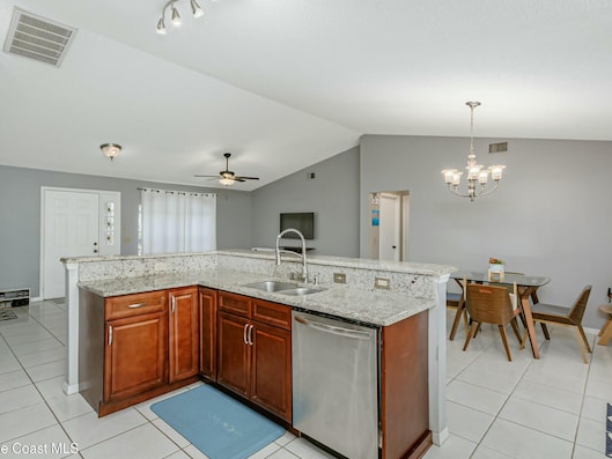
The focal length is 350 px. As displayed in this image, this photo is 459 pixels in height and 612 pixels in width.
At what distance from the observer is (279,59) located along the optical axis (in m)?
2.93

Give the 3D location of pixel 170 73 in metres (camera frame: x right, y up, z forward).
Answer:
(-1.49, 1.72, 3.76)

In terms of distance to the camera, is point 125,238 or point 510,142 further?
point 125,238

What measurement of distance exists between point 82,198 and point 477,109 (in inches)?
258

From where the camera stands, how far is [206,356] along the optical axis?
280 centimetres

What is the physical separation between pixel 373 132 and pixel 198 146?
3011 mm

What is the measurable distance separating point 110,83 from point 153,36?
1.33 m

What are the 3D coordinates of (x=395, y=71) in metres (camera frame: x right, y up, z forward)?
(0.72, 1.29, 2.85)

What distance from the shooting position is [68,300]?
2649 mm

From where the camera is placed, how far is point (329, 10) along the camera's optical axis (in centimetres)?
206

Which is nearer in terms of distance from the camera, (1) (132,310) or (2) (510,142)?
(1) (132,310)

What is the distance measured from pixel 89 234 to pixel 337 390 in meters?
6.24

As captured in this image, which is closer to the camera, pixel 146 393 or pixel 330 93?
pixel 146 393

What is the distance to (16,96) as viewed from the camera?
3.81m

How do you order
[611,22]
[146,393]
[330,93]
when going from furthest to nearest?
[330,93], [146,393], [611,22]

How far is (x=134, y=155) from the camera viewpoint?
588 cm

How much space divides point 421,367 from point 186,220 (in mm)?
6889

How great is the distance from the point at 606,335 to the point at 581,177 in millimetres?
1921

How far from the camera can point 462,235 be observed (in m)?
5.43

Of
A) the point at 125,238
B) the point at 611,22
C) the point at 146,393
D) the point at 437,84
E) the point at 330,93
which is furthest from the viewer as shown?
the point at 125,238

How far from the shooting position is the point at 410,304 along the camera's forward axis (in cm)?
206

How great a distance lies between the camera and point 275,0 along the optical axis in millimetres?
2019

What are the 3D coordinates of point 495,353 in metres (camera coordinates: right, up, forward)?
(2.01, -1.31, 3.81)
